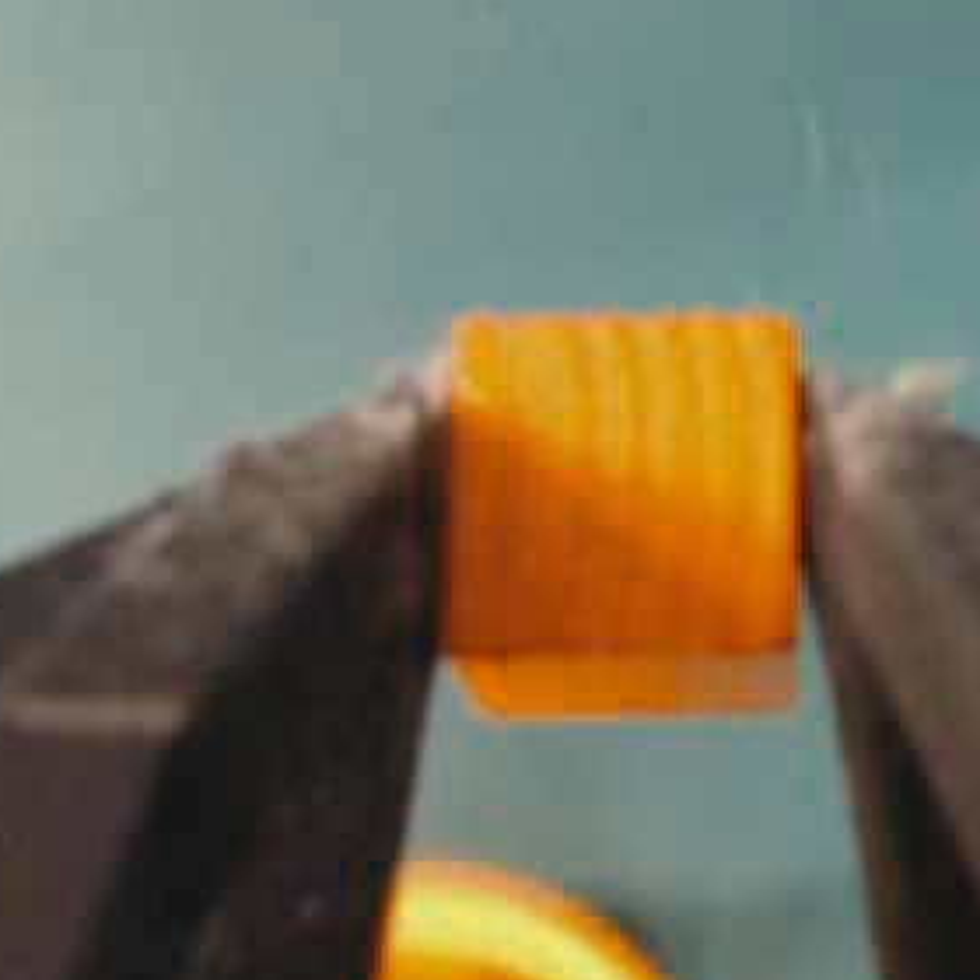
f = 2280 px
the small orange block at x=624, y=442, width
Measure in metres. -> approx. 0.021 metres
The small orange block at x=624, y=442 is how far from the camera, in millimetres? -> approx. 138 millimetres
